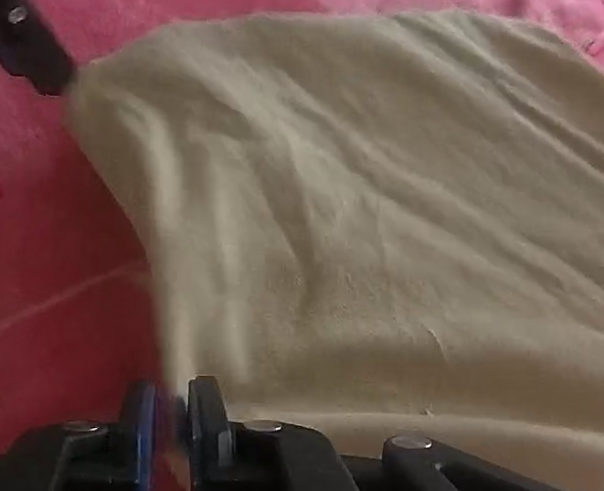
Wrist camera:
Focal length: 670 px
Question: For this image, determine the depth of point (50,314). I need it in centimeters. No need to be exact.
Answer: ~22 centimeters.

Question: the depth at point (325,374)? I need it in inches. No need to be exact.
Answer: ~7 inches.

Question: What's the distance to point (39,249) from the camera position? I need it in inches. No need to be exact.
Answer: ~9 inches.

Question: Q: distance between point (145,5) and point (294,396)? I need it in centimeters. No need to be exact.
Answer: ~26 centimeters.

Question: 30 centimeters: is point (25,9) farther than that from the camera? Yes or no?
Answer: No.

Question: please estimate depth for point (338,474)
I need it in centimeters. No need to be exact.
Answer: ~9 centimeters.

